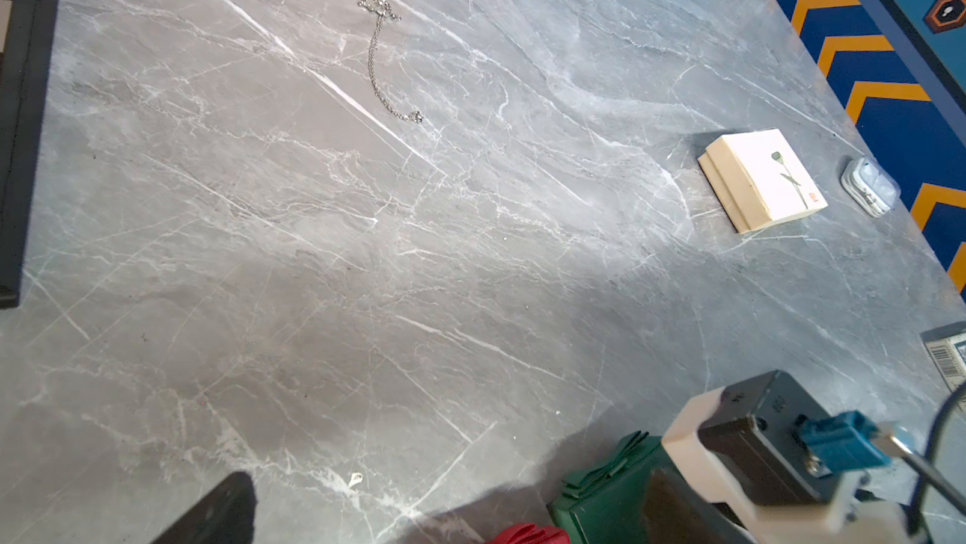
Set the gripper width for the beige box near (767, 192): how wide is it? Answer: 9.0 cm
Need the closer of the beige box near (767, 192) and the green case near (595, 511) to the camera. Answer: The green case
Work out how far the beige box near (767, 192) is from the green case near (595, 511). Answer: 32.0 cm
